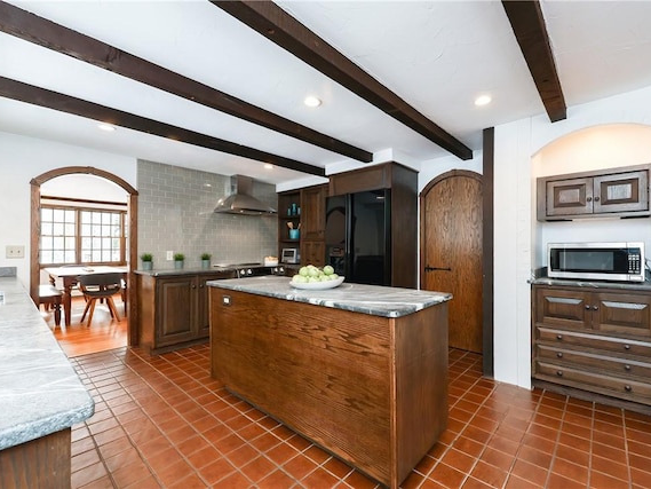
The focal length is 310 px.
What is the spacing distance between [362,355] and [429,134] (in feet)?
7.06

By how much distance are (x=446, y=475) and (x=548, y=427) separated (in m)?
0.97

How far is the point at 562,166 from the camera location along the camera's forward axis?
3.05 meters

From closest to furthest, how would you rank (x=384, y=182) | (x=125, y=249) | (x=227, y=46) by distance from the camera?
1. (x=227, y=46)
2. (x=384, y=182)
3. (x=125, y=249)

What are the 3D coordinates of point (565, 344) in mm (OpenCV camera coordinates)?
(2009, 831, 2569)

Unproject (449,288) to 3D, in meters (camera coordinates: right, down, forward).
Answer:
(1.55, 0.54, 3.89)

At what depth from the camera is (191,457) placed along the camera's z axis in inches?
73.7

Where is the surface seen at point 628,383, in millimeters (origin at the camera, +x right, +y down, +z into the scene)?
(2262, 1032, 2282)

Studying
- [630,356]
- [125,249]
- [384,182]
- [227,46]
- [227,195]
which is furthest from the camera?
[125,249]

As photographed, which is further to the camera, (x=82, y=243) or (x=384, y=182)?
(x=82, y=243)

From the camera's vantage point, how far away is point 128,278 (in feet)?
13.3

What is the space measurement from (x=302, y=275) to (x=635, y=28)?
7.93ft

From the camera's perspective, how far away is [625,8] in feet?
4.96

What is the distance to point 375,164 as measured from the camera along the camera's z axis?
12.6ft

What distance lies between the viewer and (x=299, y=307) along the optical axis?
2.02 meters

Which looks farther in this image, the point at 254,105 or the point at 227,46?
the point at 254,105

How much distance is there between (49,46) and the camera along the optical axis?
1635mm

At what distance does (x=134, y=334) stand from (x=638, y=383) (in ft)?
16.5

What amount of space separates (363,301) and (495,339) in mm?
1924

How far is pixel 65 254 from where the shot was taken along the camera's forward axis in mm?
7343

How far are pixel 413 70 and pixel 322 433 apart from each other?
236cm

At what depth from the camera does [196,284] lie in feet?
13.2

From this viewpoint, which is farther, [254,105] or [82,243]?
[82,243]
